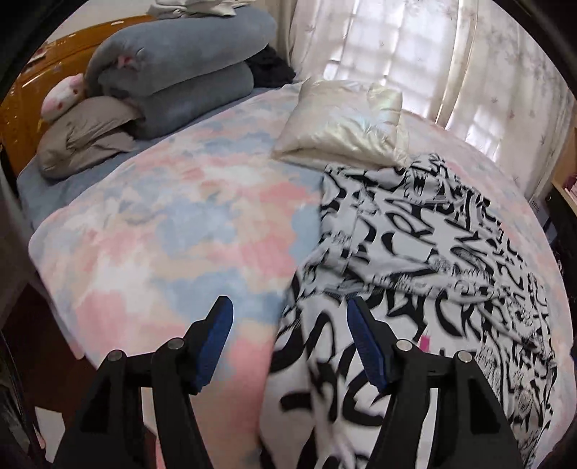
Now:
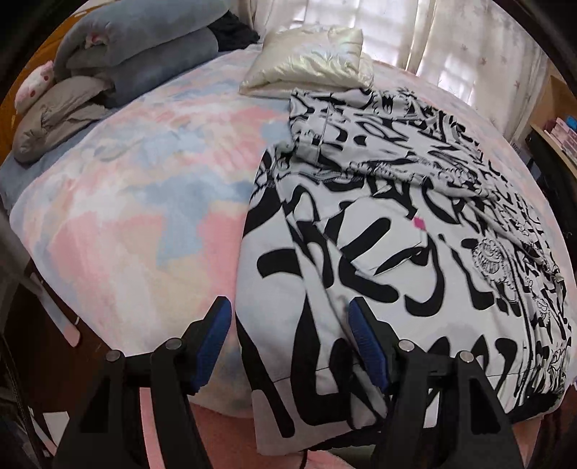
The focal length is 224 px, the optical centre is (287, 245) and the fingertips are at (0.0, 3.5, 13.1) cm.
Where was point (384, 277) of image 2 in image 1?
[378, 405]
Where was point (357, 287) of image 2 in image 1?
[354, 419]
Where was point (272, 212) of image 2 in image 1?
[296, 355]
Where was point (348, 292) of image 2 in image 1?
[346, 424]
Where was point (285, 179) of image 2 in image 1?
[310, 300]
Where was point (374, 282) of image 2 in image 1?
[368, 414]
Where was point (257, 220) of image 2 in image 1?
[282, 363]
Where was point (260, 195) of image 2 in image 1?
[286, 336]
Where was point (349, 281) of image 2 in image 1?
[349, 415]
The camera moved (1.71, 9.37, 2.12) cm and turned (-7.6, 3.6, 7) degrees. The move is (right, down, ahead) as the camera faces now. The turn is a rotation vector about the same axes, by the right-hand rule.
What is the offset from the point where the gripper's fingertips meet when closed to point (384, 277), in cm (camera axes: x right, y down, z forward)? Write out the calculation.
Same point in image 1: (378, 405)
Lens distortion: too large to triangulate
Depth ≈ 15.5 cm
Right of the camera ≈ 7.3 cm
Down from the camera ≈ 2.4 cm
From the fingertips = (right, down, depth) − fingertips = (7.3, 2.4, 15.5) − (0.0, 3.5, 13.1) = (7.3, -1.1, 2.4) cm
If I closed now, would that point be between the fingertips? no
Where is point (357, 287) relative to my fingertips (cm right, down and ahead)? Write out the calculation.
Same point in image 1: (354, 419)
Lens distortion: too large to triangulate
Depth ≈ 14.3 cm
Right of the camera ≈ 4.7 cm
Down from the camera ≈ 2.8 cm
From the fingertips = (right, down, depth) − fingertips = (4.7, 2.8, 14.3) − (0.0, 3.5, 13.1) = (4.7, -0.7, 1.2) cm
If I closed now, would that point be between the fingertips? maybe
